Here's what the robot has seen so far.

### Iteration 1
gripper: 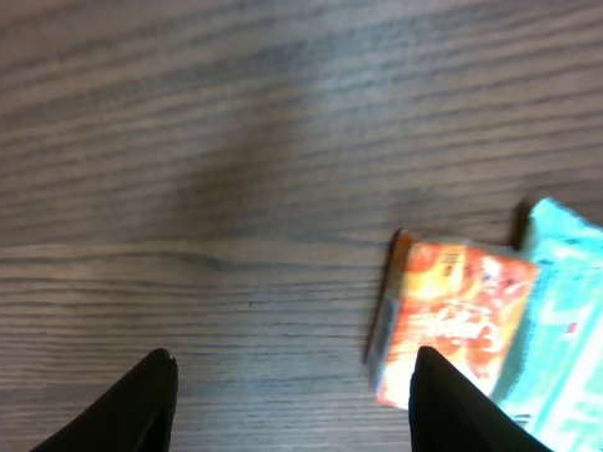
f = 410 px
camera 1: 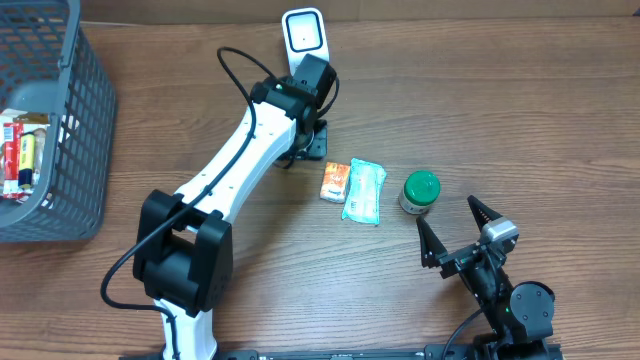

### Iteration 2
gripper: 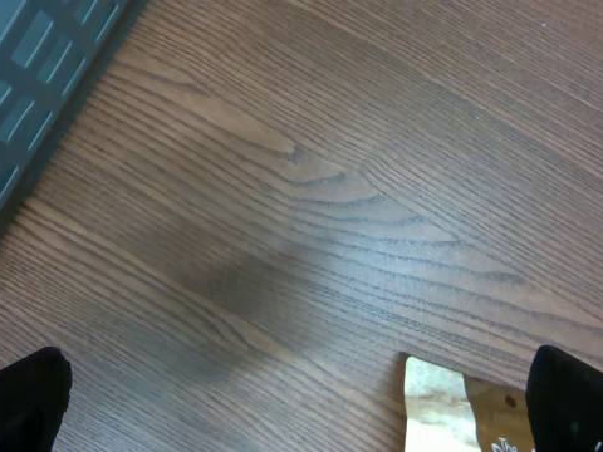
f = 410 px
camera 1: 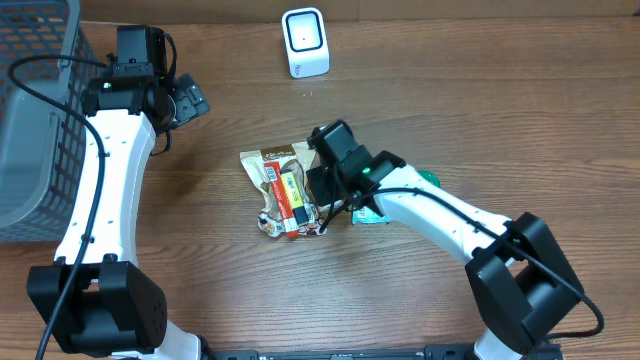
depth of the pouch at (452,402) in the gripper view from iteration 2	10.6 inches.
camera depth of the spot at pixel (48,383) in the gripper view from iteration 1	7.8 inches.
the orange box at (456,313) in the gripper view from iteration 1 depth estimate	6.6 inches.
